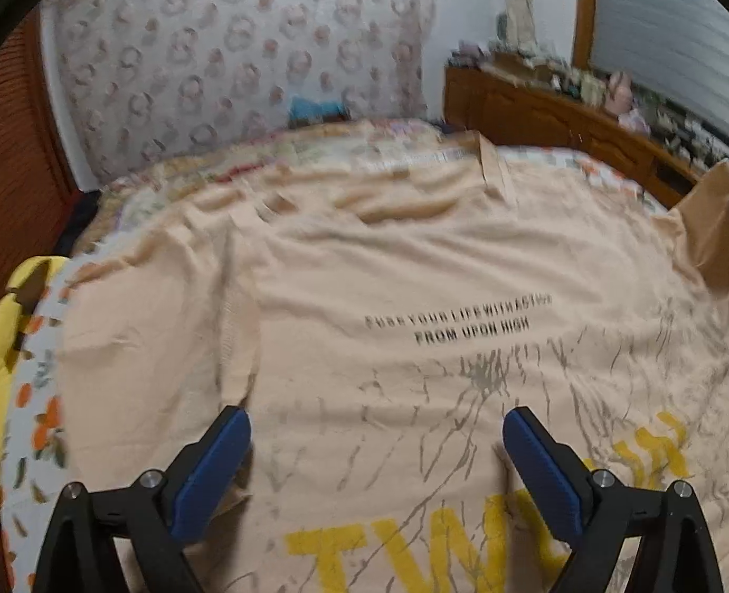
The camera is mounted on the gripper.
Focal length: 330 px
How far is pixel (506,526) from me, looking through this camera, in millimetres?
90 millimetres
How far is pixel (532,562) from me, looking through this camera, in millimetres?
77 millimetres
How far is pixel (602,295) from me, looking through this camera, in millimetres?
167 millimetres
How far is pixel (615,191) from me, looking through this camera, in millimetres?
291 millimetres
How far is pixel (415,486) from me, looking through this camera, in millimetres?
105 millimetres
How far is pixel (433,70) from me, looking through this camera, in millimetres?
1786 millimetres
